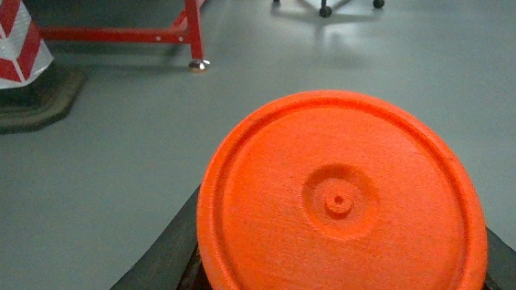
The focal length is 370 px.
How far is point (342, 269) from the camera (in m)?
0.061
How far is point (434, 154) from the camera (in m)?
0.066
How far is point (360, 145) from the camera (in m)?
0.066
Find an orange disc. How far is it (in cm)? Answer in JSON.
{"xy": [335, 201], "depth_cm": 6.4}
